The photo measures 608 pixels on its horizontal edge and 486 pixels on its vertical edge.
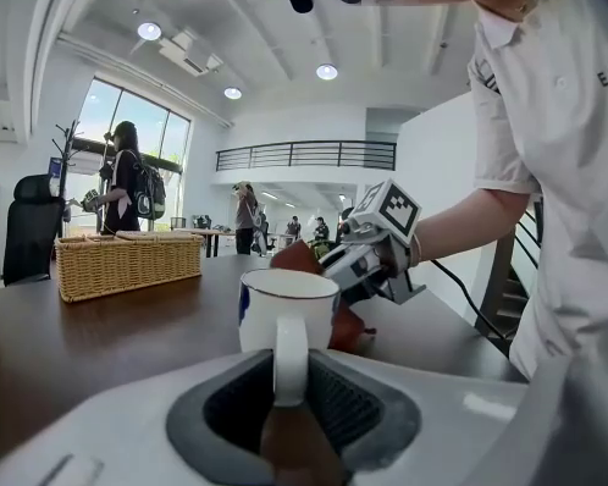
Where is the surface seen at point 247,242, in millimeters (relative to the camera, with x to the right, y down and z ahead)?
(-968, -17, 3055)

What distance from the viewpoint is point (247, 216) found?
2.948 metres

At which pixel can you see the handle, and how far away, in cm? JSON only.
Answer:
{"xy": [288, 359], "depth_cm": 8.7}

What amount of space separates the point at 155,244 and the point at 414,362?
47.0cm

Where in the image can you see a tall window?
[144, 128]

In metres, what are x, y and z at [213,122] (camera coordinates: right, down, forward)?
(-3.409, -4.763, 6.039)

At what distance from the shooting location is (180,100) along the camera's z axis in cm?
453.8

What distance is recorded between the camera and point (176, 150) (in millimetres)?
5194

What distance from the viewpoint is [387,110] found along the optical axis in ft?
14.973

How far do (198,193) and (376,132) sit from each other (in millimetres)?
6252

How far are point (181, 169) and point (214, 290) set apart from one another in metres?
7.134

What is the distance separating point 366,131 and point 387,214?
5907 millimetres

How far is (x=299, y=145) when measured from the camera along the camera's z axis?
5.526 m

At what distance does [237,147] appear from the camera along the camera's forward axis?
249.93 inches

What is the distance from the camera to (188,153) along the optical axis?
18.033 ft

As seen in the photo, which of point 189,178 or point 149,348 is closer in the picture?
point 149,348

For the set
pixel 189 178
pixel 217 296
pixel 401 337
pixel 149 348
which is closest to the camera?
pixel 149 348

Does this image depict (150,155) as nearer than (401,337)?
No

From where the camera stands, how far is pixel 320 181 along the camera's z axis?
214.16 inches
